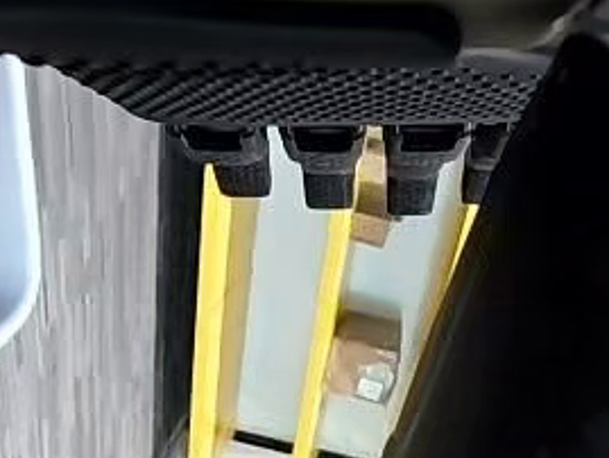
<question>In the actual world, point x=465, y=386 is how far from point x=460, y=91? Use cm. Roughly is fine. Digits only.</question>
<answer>3</answer>
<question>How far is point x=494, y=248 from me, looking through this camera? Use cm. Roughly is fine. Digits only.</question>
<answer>6</answer>
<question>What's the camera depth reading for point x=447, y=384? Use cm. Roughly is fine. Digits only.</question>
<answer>7</answer>
